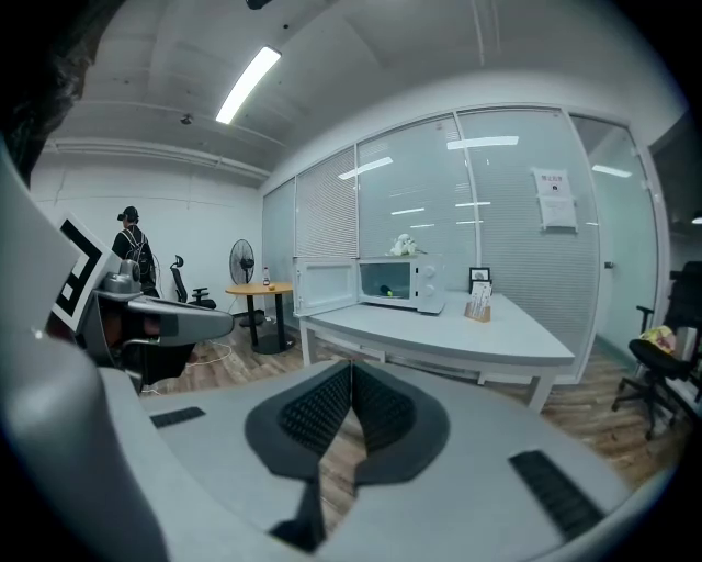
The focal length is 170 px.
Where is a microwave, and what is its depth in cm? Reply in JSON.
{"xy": [403, 281], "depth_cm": 101.6}
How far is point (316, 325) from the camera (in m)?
0.68
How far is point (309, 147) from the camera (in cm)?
200.5
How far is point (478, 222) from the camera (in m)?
1.04
